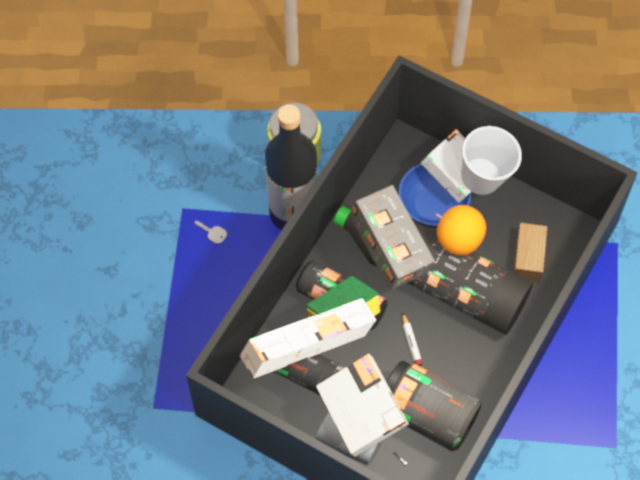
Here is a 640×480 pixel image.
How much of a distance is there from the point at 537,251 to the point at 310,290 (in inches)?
13.76

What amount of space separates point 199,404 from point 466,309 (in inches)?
16.49

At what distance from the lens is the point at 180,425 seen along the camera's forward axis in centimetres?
223.6

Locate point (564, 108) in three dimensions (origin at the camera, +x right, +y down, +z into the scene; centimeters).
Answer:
(55.6, -29.9, 345.9)

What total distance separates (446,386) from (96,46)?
1667mm

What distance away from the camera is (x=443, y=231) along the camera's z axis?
2218 millimetres

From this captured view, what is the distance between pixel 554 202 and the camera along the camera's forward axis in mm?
2389

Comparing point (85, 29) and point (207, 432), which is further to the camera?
point (85, 29)

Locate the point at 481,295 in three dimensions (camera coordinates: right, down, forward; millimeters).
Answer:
(237, 81, 2233)

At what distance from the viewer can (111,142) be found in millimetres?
2442

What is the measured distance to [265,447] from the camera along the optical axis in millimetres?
2178

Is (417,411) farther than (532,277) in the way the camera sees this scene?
No

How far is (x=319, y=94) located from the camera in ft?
11.411

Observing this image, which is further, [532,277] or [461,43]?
[461,43]

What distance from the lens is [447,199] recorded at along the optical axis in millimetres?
2388

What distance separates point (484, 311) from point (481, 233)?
4.60 inches

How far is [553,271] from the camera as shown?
2338mm
